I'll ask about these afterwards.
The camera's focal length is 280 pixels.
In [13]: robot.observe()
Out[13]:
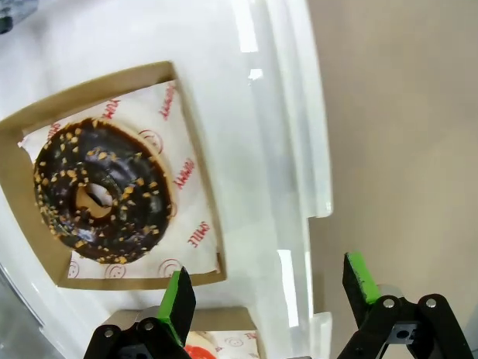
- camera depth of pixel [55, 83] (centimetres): 13.1
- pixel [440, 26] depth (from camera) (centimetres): 15.7
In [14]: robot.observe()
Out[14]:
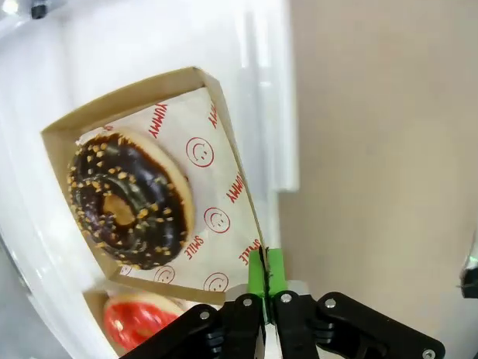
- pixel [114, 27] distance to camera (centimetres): 16.3
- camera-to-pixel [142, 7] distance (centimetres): 16.1
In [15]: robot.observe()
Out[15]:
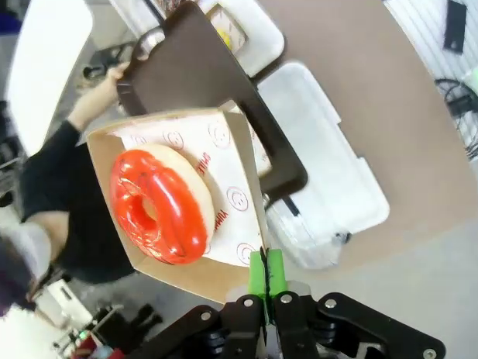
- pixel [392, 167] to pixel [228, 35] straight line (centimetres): 50.5
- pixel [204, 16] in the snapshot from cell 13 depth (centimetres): 13.1
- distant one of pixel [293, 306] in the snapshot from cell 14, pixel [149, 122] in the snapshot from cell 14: pixel [149, 122] in the snapshot from cell 14
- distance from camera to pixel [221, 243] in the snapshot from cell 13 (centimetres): 18.3
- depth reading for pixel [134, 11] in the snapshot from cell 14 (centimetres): 16.2
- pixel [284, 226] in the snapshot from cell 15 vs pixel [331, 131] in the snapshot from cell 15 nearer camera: pixel [331, 131] in the snapshot from cell 15
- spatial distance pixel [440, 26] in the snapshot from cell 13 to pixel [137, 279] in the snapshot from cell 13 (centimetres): 30.3
